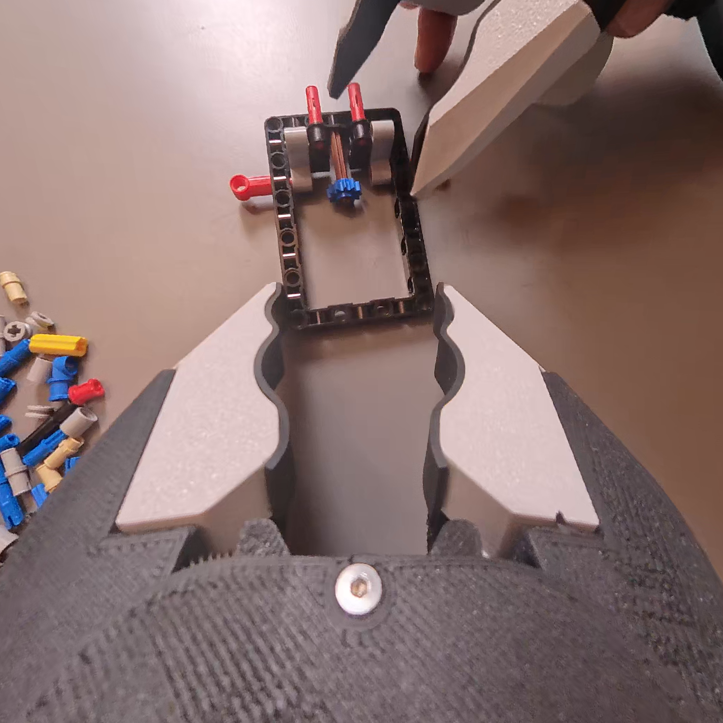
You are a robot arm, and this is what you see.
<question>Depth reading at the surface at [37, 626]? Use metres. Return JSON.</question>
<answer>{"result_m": 0.054}</answer>
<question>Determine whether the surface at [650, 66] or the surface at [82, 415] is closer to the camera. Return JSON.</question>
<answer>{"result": "surface at [82, 415]"}</answer>
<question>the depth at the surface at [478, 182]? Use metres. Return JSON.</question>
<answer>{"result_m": 0.161}</answer>
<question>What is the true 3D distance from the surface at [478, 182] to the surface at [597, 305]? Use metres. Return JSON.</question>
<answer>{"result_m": 0.071}</answer>
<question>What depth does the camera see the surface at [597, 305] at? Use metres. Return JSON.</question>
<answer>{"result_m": 0.158}</answer>
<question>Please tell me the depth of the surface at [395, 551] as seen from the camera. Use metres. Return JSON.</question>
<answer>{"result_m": 0.146}</answer>
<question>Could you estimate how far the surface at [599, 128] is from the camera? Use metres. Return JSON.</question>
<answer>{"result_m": 0.165}</answer>
